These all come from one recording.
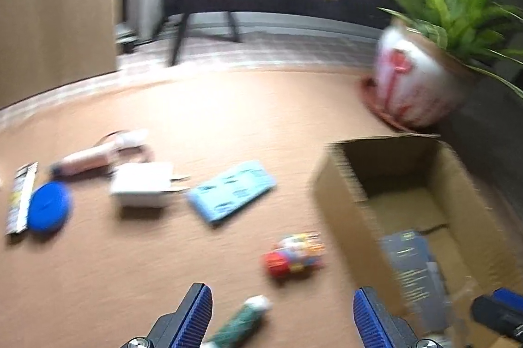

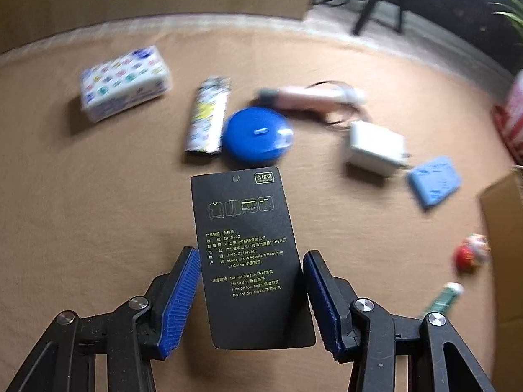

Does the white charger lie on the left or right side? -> Right.
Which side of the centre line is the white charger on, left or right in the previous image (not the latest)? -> Left.
